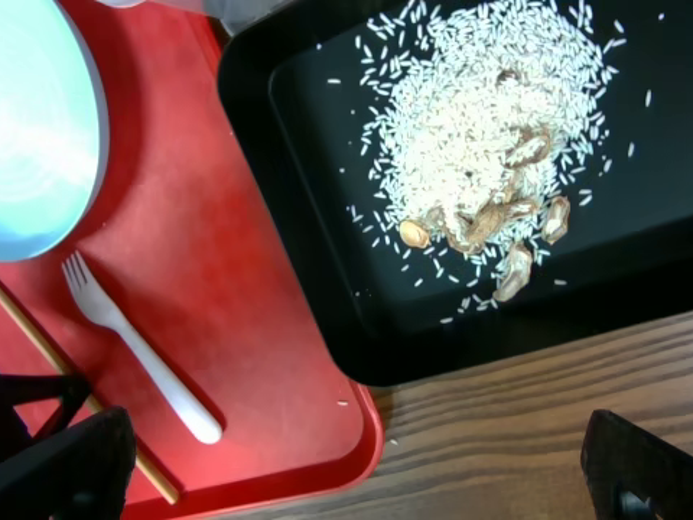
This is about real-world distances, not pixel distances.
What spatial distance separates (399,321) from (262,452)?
0.142m

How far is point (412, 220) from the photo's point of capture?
25.2cm

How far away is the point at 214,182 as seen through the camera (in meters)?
0.275

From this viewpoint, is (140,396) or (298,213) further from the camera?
(140,396)

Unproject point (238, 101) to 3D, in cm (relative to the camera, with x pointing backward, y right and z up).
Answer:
(-22.8, -5.2, 7.7)

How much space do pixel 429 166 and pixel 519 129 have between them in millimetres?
46

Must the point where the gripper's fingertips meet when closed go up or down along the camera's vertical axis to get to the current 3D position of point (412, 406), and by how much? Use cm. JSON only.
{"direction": "down", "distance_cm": 5.6}

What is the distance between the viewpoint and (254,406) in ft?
1.032

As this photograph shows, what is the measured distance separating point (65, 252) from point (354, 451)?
0.761ft

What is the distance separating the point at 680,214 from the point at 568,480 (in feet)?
0.554

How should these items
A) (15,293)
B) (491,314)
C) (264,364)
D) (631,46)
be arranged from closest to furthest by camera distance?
(631,46) < (491,314) < (264,364) < (15,293)

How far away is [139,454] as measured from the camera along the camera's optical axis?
348 millimetres

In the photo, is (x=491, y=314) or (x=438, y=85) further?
(x=491, y=314)

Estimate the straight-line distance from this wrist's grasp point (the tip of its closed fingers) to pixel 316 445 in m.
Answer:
0.236

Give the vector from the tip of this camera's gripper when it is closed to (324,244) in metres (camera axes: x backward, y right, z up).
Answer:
(-0.170, -0.015, 0.043)

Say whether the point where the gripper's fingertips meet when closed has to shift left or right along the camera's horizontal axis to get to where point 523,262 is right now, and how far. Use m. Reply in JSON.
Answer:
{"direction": "right", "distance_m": 0.091}

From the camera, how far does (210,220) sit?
282mm

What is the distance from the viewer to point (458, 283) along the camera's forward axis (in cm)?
25.9

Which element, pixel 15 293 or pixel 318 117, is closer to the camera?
pixel 318 117

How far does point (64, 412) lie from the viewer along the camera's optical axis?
0.305m

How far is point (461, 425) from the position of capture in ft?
0.939

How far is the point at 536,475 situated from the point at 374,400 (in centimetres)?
10.9

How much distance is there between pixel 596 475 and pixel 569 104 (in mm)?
183

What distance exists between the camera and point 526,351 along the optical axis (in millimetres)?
228

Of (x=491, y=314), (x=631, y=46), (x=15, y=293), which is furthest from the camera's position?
(x=15, y=293)

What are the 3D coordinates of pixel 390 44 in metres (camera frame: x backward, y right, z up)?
(-0.232, 0.022, 0.107)

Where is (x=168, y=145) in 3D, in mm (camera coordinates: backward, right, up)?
(-275, -104, 67)
